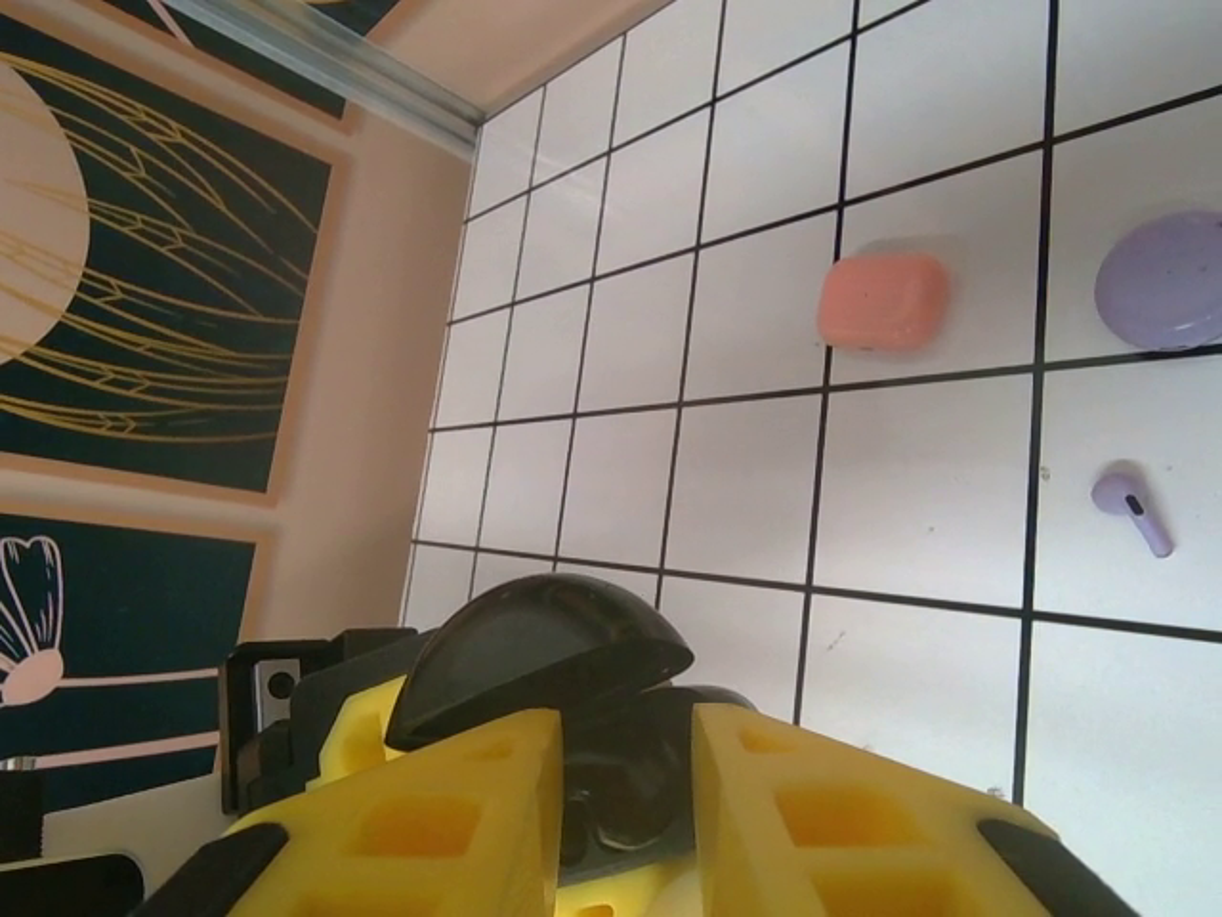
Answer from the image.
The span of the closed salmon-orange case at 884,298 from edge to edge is 60 mm.
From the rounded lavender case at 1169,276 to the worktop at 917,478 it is 119 mm.
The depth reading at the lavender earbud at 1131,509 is 264 mm.
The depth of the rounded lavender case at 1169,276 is 263 mm.
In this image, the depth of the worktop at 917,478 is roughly 337 mm.
